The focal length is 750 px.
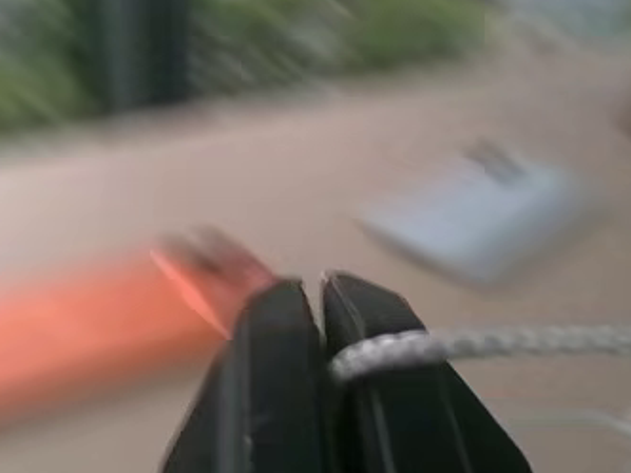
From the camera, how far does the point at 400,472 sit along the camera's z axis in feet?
0.21

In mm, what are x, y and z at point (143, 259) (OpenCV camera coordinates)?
(-95, 13, 409)

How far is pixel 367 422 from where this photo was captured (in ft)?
0.22

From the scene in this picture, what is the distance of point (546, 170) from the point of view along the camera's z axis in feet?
1.70

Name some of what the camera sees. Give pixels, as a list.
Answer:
- white cord (546, 344)

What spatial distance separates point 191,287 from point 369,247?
0.353 feet

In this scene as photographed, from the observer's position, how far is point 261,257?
1.367 feet

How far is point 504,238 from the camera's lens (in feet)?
1.40

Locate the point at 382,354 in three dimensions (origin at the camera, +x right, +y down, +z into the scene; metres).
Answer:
(0.006, 0.011, 0.073)

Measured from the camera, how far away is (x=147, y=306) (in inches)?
14.26

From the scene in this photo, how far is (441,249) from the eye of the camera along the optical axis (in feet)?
1.36

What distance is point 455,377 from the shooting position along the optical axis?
0.07 meters
